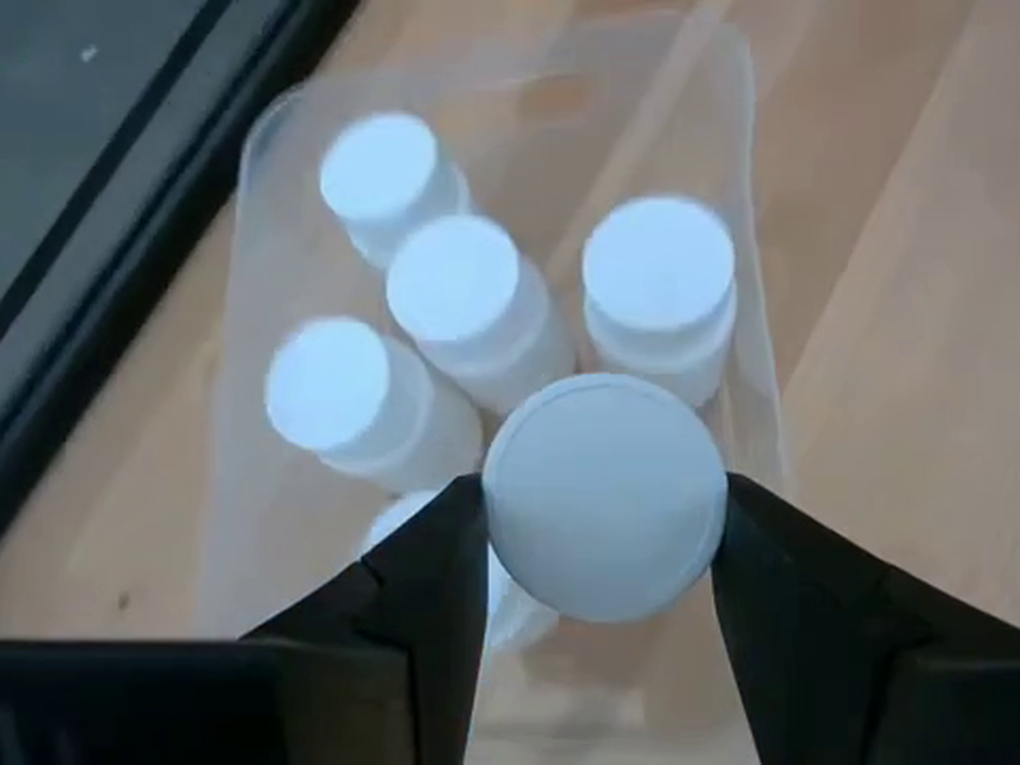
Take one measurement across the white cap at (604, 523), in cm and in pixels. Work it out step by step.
Physical size ~ 3.6 cm
Endpoints: (604, 375), (604, 621)
Size in the image = 621 - 375 = 246 px
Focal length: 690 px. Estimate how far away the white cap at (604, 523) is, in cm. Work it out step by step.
Distance = focal length * physical size / size in the image = 690 * 3.6 / 246 = 10.1 cm
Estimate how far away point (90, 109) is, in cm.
161.0
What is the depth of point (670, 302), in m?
0.162
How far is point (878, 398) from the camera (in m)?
0.213
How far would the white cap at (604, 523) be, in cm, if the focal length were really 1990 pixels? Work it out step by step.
Distance = focal length * physical size / size in the image = 1990 * 3.6 / 246 = 29.1 cm
